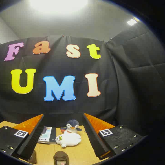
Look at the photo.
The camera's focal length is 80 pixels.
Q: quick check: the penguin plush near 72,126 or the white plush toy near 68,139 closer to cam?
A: white plush toy
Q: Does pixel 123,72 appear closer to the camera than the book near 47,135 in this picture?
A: nope
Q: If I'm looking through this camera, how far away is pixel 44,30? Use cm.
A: 123.6
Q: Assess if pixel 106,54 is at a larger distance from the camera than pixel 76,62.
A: yep
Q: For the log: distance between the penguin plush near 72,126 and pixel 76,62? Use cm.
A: 77.7
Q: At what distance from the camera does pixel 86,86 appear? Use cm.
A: 86.0
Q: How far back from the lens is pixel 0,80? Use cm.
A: 51.2
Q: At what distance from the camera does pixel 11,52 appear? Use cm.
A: 60.7
